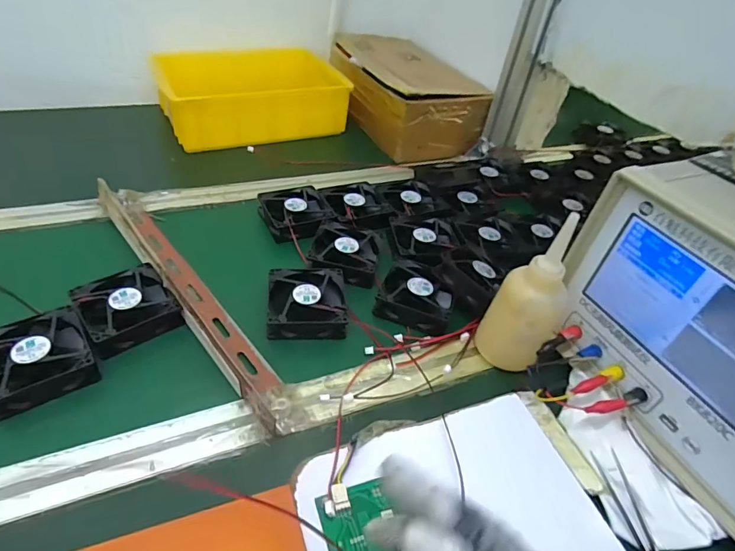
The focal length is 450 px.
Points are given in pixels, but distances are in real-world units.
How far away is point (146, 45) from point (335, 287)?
79.4 cm

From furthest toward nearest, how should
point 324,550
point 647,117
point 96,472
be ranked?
point 647,117
point 96,472
point 324,550

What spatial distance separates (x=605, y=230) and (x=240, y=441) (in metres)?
0.352

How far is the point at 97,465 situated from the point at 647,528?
41.0cm

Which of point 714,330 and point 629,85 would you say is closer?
point 714,330

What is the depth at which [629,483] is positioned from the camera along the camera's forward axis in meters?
0.364

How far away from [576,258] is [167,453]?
388mm

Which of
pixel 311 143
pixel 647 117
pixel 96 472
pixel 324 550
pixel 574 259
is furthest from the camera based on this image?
pixel 311 143

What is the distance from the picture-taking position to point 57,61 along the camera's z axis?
0.845 meters

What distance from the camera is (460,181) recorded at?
0.661 meters

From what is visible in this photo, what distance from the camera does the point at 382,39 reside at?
0.875 metres

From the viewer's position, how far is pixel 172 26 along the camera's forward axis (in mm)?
977

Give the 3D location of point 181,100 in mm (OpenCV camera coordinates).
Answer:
(-259, -244, 624)

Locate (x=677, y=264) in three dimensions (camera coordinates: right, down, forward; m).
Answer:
(0.232, -0.008, 0.349)

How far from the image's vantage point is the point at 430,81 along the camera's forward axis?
74.4 centimetres

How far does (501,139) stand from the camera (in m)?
0.744

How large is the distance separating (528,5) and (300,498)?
66.6 centimetres

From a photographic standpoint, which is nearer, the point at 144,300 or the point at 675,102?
the point at 144,300

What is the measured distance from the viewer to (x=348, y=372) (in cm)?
42.7

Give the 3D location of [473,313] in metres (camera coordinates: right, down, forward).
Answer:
(0.113, 0.040, 0.488)

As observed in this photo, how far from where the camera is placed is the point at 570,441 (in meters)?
0.392

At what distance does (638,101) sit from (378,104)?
369mm

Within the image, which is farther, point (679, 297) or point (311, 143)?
point (311, 143)
